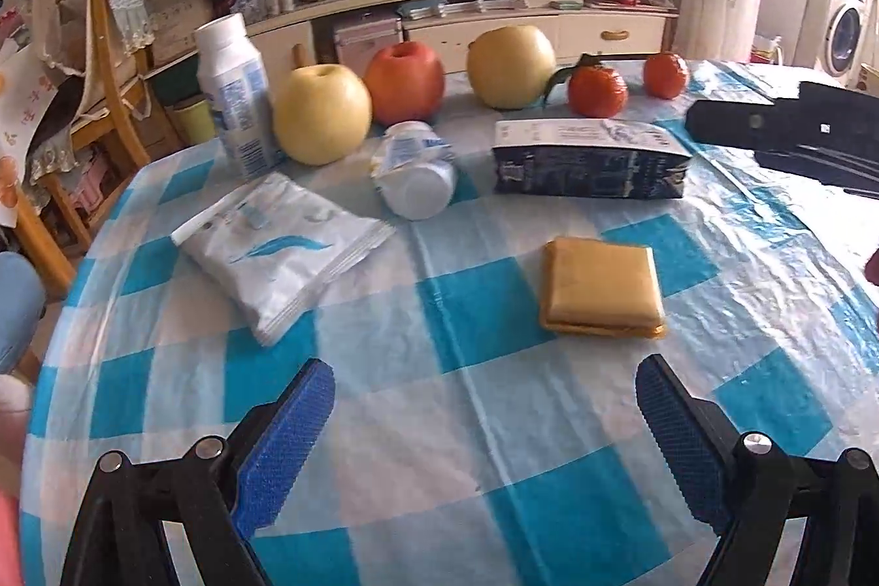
Suppose the white wipes pack moved straight down the image without any sideways drift. Would it end up in the right half of the frame?
Answer: No
If an ultrasonic sensor beside the lens pinged both, which echo would return last: the red apple or the gold square packet seen at (600,288)?
Answer: The red apple
In a 1x2 grid whose cells are indexed by decreasing x, which cell contains the upright white bottle seen at (234,95), column 0 or column 1?
Answer: Column 1
Reading the scene right to left like a line of text, which comes first, the upright white bottle seen at (234,95) or the red apple?
Answer: The red apple
Scanning the photo from the right edge inward, does the tipped small white bottle seen at (415,180) show up later than the white wipes pack?
Answer: No
